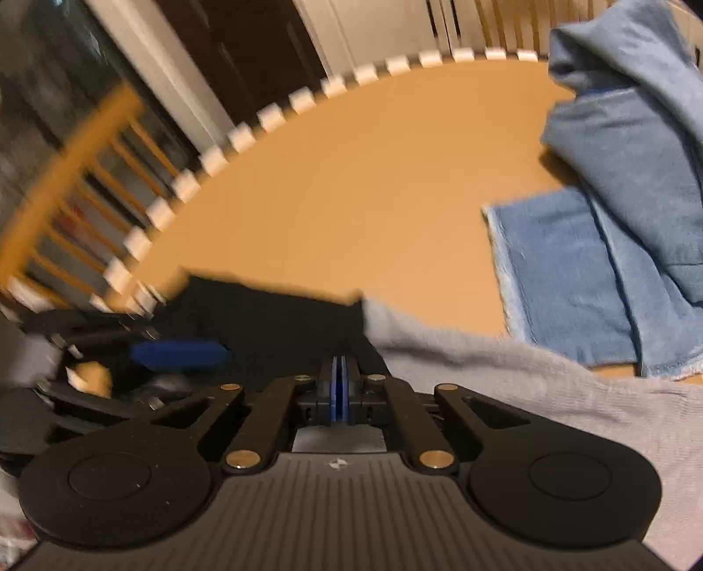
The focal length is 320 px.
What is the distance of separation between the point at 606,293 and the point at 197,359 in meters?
0.25

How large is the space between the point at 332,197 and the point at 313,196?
0.02 m

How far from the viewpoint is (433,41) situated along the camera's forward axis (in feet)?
2.57

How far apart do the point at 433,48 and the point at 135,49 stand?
5.535ft

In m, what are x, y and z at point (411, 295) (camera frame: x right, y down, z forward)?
(0.040, 0.001, 0.190)

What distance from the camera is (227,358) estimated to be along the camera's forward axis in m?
0.20

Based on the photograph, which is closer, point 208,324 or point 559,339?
point 559,339

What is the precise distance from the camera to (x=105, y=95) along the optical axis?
1.32 metres

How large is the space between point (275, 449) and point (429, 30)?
1129 mm

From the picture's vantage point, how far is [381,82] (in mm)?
327

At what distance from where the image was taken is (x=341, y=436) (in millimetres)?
154

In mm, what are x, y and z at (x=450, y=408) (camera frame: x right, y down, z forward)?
(28, 30, 78)

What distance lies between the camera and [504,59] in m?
0.29

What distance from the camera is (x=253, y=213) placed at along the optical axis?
0.905ft

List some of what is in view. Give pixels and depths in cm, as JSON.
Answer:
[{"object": "sleeve", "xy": [273, 325], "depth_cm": 19.2}]

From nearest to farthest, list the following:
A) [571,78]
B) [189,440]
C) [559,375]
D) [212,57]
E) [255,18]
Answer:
[189,440]
[559,375]
[571,78]
[255,18]
[212,57]

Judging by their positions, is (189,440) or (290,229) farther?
(290,229)

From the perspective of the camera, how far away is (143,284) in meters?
0.29
